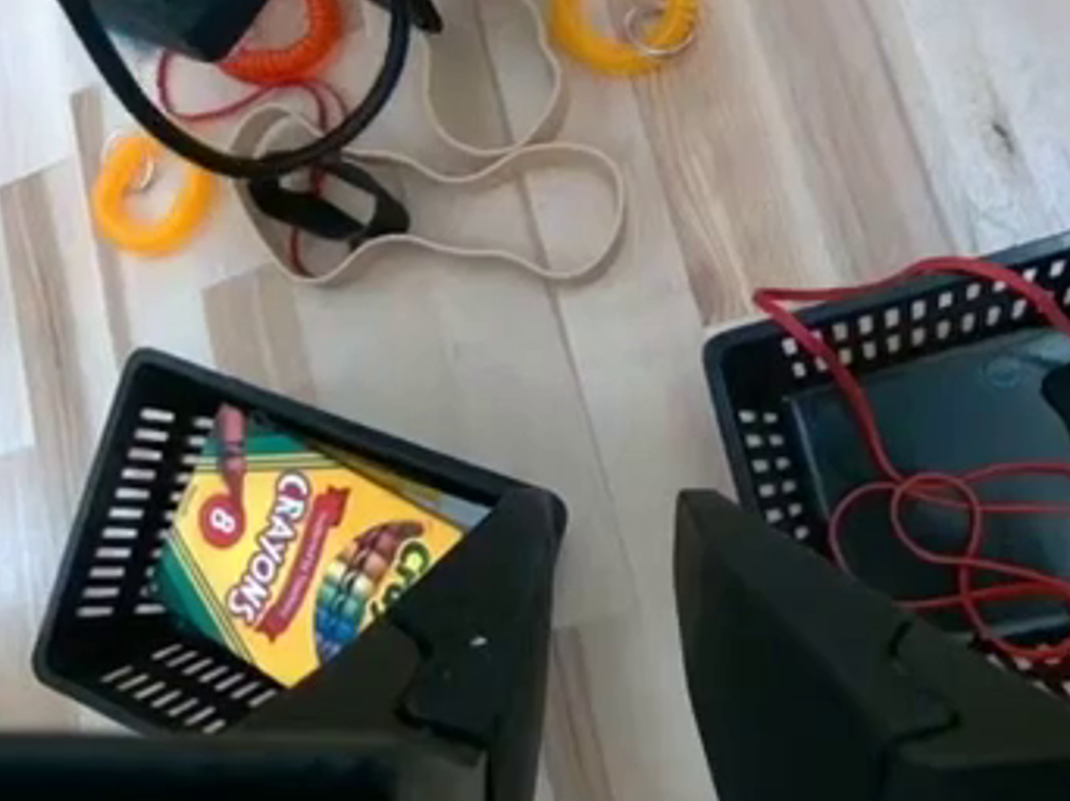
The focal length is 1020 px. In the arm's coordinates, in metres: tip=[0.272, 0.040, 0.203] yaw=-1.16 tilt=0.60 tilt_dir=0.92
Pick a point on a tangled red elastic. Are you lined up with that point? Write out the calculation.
Tangled red elastic: at (943, 489)
Going straight down, the gripper lands at: (774, 521)
Offset right in the picture ≈ 0.049 m
Offset up in the picture ≈ 0.009 m
Picture right, in the arm's axes = (cos(yaw), sin(yaw)) = (cos(-1.16), sin(-1.16)) = (0.399, -0.917)
Picture up, in the arm's axes = (-sin(yaw), cos(yaw)) = (0.917, 0.399)
Move = offset right × picture right + offset up × picture up = 0.049 × (0.399, -0.917) + 0.009 × (0.917, 0.399) = (0.028, -0.041) m
Target = tip + move = (0.272, 0.040) + (0.028, -0.041) = (0.300, -0.001) m
Distance to move = √(0.028² + (-0.041)²) = 0.050 m
Lined up (within 0.02 m)? 0.050 ≥ 0.02, so no
